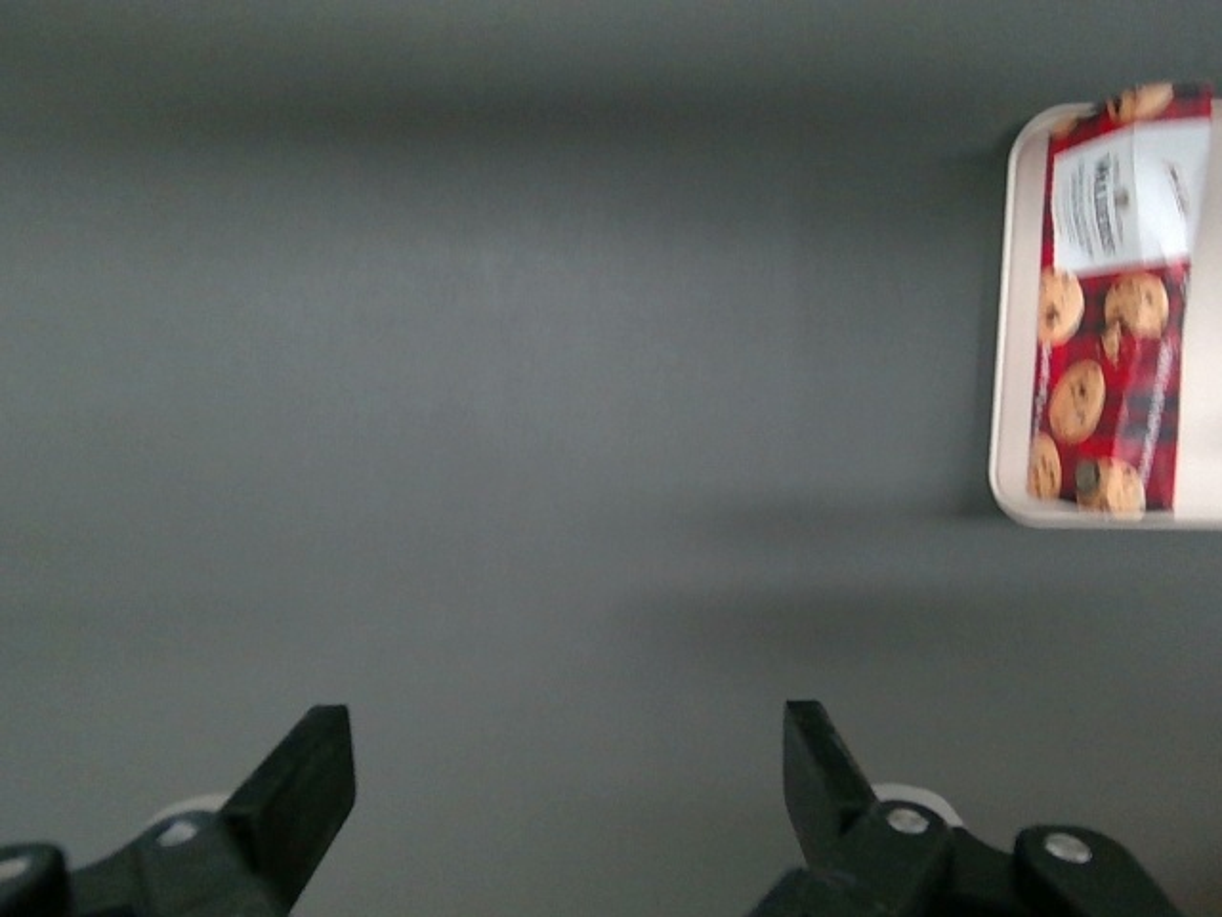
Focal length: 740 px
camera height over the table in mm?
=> 522 mm.
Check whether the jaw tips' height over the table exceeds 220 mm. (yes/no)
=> Yes.
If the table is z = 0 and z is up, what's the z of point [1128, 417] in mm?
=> 62 mm.
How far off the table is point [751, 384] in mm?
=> 0 mm.
